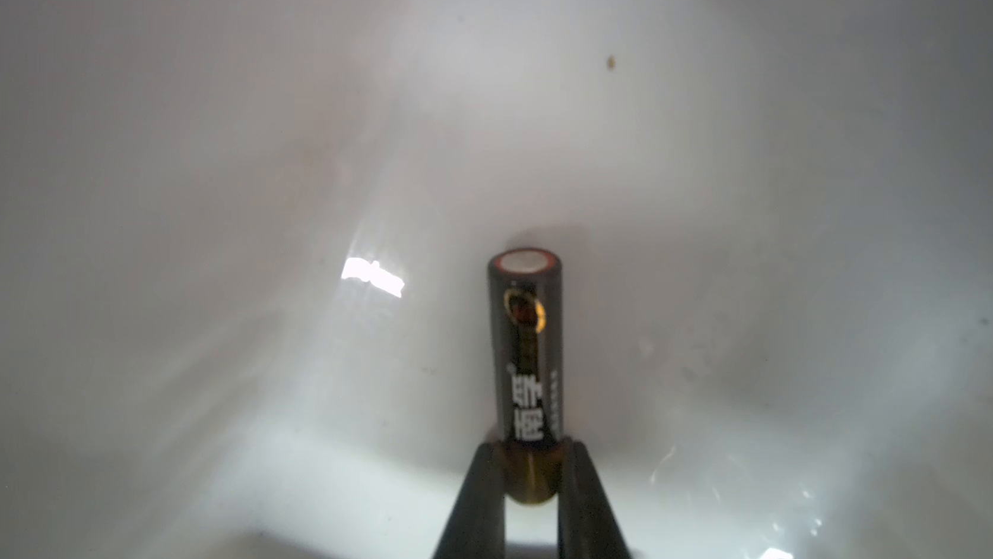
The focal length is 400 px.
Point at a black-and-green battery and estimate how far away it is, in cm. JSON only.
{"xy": [523, 272], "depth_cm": 7.2}
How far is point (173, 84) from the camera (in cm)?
6.8
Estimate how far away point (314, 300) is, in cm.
8.2
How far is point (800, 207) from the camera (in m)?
0.08
